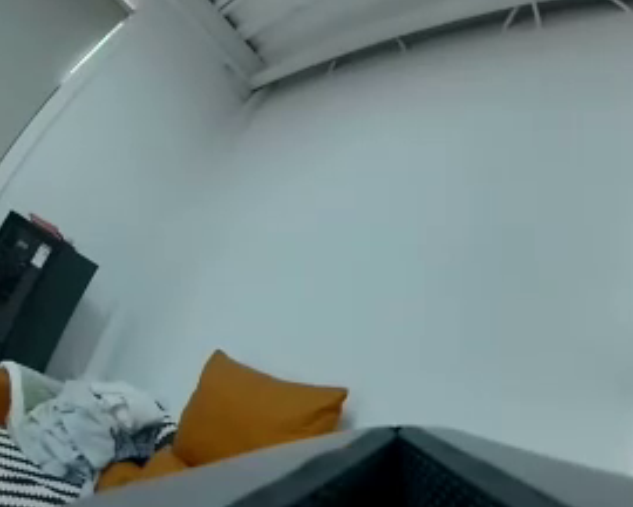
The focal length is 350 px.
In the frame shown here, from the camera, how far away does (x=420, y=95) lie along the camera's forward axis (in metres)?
1.365

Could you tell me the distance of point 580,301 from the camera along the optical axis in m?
0.599

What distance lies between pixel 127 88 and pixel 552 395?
258.4 cm

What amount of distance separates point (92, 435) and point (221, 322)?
0.587 metres

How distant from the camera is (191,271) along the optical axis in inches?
68.77

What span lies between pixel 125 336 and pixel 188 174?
1.089 metres

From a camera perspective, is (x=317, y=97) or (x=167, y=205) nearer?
(x=317, y=97)

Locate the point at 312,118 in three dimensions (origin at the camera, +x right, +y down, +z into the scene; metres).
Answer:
(-0.033, -0.724, 1.850)

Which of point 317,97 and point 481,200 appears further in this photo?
point 317,97

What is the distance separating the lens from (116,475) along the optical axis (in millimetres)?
910

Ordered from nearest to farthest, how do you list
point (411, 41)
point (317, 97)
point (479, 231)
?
point (479, 231)
point (411, 41)
point (317, 97)

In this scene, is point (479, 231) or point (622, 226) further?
point (479, 231)

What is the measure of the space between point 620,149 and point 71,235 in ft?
8.136

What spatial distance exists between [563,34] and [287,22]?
1751 millimetres

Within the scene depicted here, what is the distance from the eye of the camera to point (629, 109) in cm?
71.8

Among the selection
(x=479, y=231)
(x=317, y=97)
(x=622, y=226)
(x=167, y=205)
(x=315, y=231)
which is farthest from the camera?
(x=167, y=205)

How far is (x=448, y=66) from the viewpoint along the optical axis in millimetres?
1363

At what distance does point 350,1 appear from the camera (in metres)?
1.803

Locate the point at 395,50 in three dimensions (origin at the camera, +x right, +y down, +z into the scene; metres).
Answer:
(0.401, -1.135, 1.775)

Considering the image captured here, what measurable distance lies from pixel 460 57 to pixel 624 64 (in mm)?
708

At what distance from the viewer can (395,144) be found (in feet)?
4.191

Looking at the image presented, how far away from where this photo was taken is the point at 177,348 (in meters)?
1.465

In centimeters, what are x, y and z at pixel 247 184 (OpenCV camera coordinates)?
(-37.0, -36.4, 188.0)
